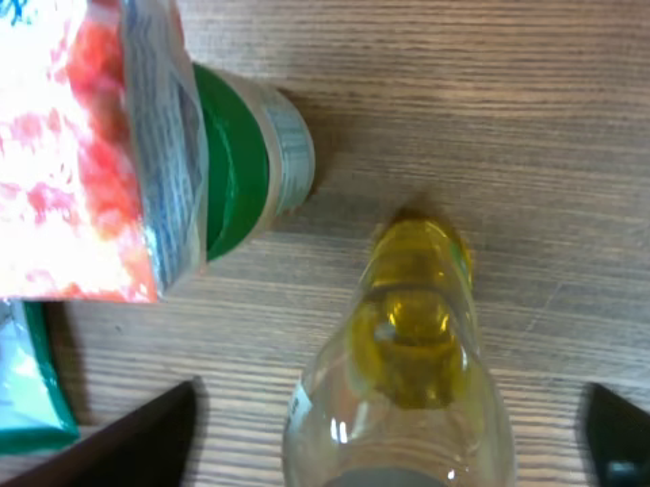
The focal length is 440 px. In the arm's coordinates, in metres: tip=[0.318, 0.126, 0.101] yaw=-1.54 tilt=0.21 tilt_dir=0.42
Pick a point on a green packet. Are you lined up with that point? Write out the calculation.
Green packet: pixel (18, 420)
Spot straight below the gripper: (412, 262)
Offset right in the image: about -0.216 m
Offset up in the image: about -0.097 m
Image right, in the arm's axes = (cos(yaw), sin(yaw)) = (cos(-1.54), sin(-1.54)) = (0.031, -1.000)
Image up, in the arm's axes = (-sin(yaw), cos(yaw)) = (1.000, 0.031)
Move = offset right * image right + offset up * image up = -0.216 * (0.031, -1.000) + (-0.097) * (1.000, 0.031) = (-0.104, 0.213) m
Goal = tip + move = (0.318, 0.126) + (-0.104, 0.213) = (0.214, 0.339) m
Length of the move = sqrt((-0.104)^2 + 0.213^2) = 0.237 m
Lined up (within 0.02 m)? 0.237 >= 0.02, so no
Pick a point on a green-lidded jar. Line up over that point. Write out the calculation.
Green-lidded jar: pixel (262, 148)
Spot straight below the gripper: (412, 262)
Offset right in the image: about -0.044 m
Offset up in the image: about 0.052 m
Image right, in the arm's axes = (cos(yaw), sin(yaw)) = (cos(-1.54), sin(-1.54)) = (0.031, -1.000)
Image up, in the arm's axes = (-sin(yaw), cos(yaw)) = (1.000, 0.031)
Move = offset right * image right + offset up * image up = -0.044 * (0.031, -1.000) + 0.052 * (1.000, 0.031) = (0.051, 0.046) m
Goal = tip + move = (0.318, 0.126) + (0.051, 0.046) = (0.369, 0.172) m
Length of the move = sqrt(0.051^2 + 0.046^2) = 0.069 m
Lined up before moving (within 0.02 m)? 0.069 >= 0.02, so no
